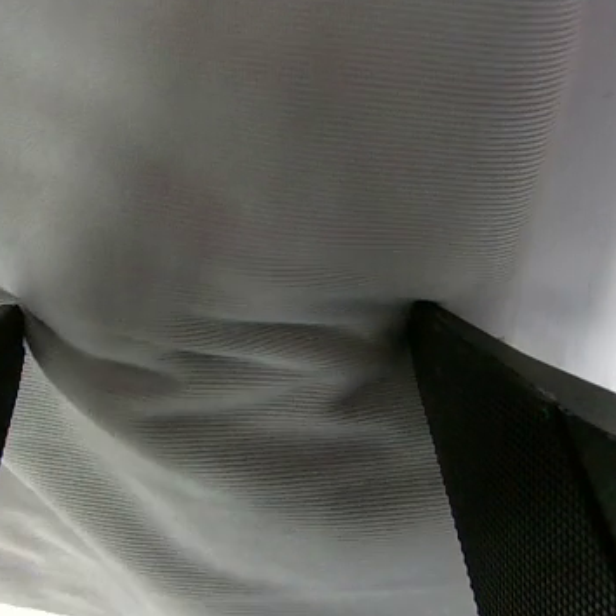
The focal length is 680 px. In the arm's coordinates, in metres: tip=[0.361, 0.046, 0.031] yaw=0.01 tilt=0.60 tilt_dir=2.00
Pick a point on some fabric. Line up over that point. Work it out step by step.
Fabric: pixel (216, 113)
Where the gripper would land: (214, 324)
Offset right in the image ≈ 0.001 m
Offset up in the image ≈ 0.046 m
Image right, in the arm's axes = (cos(yaw), sin(yaw)) = (cos(0.01), sin(0.01)) = (1.000, 0.010)
Image up, in the arm's axes = (-sin(yaw), cos(yaw)) = (-0.010, 1.000)
Move = offset right * image right + offset up * image up = 0.001 * (1.000, 0.010) + 0.046 * (-0.010, 1.000) = (0.001, 0.046) m
New position = tip + move = (0.361, 0.046) + (0.001, 0.046) = (0.362, 0.092) m
Length of the move = sqrt(0.001^2 + 0.046^2) = 0.046 m
Lined up before moving (within 0.02 m)? 0.046 >= 0.02, so no
